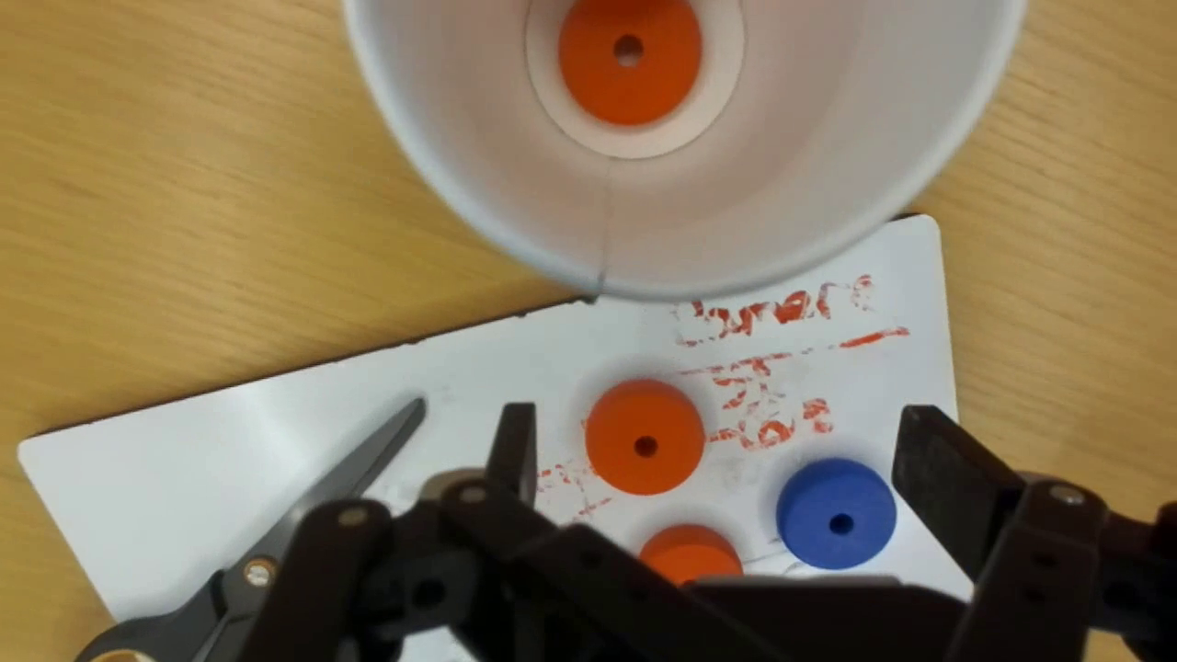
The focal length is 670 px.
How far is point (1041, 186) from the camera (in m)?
0.20
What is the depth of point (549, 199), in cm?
12.1
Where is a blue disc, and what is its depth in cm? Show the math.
Location: (836, 497)
Edges: (776, 513), (897, 513)
Size in the image = 897 - 776 = 121 px
Actual size ≈ 3.9 cm
Distance = focal length * actual size / size in the image = 670 * 3.9 / 121 = 21.6 cm
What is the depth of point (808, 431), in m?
0.22
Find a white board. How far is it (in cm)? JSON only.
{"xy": [231, 469], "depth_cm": 22.4}
